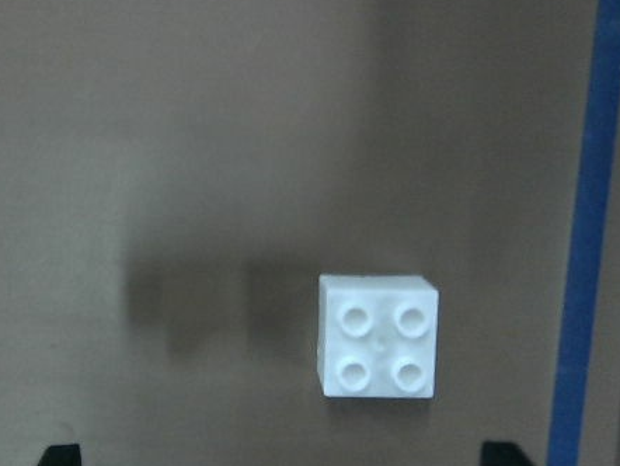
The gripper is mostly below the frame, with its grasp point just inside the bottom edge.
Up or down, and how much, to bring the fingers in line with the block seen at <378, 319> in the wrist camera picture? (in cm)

up 2.8

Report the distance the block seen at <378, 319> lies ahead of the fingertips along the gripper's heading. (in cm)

1.9

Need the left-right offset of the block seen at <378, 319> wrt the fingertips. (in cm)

right 2.7

